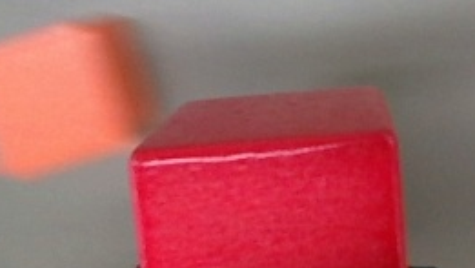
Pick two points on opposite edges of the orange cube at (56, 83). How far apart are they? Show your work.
Real size ≈ 5.3 cm
Opposite edges: (40, 30), (80, 162)
Size in pixels = √((80 - 40)² + (162 - 30)²) = 138 px
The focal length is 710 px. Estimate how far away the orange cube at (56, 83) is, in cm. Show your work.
Depth = focal length × real size / size in pixels = 710 × 5.3 / 138 = 27.3 cm
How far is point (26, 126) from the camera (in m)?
0.271
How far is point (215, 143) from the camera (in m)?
0.136
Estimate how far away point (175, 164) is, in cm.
13.3
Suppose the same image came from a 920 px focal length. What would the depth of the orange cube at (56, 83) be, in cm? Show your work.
Depth = focal length × real size / size in pixels = 920 × 5.3 / 138 = 35.3 cm
